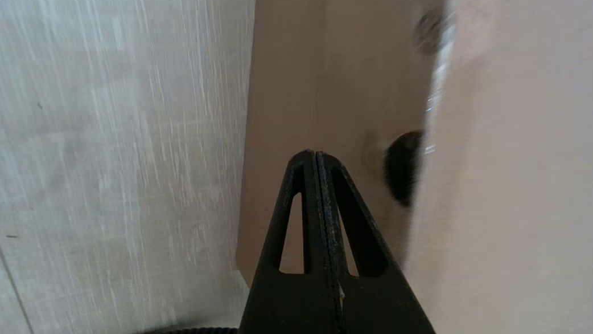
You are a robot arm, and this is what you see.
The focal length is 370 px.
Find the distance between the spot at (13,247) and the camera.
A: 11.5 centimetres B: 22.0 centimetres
B

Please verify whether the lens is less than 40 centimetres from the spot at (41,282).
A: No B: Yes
B

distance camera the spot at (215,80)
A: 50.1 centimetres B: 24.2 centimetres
B

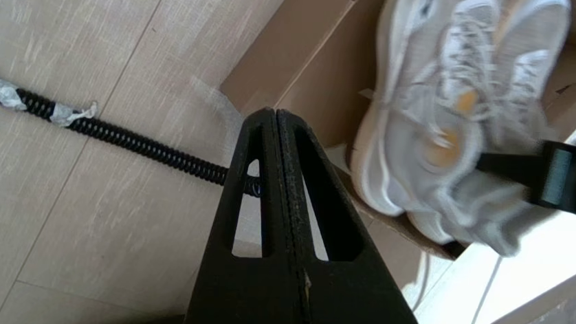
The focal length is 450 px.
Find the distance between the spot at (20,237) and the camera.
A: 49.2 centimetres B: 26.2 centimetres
A

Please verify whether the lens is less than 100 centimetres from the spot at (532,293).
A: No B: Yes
B

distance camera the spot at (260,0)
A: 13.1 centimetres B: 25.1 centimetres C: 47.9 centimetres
C

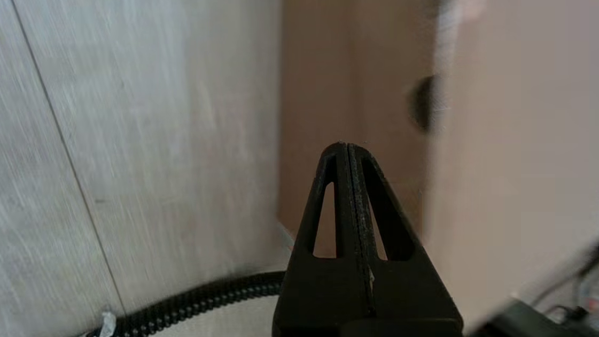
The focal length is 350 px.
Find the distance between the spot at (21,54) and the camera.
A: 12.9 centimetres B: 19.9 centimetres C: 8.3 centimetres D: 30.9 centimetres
B

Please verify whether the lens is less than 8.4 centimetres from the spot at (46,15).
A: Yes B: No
B

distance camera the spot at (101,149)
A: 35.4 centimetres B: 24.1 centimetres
B

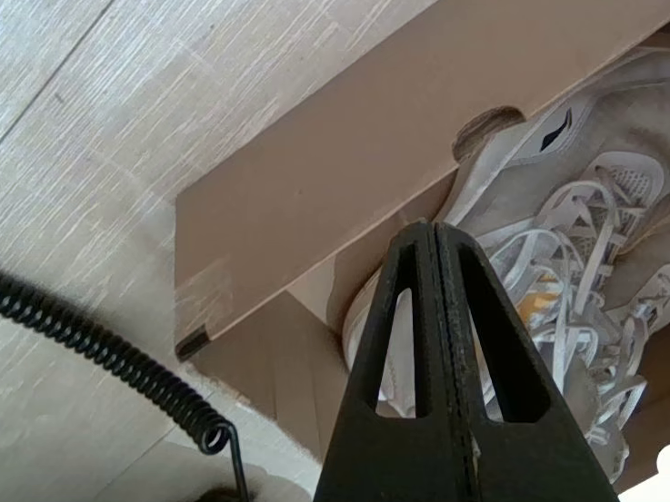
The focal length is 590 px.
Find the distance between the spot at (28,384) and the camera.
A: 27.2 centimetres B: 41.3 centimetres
B

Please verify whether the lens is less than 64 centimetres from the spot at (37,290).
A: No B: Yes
B

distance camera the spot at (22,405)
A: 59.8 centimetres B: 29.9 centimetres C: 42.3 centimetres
C

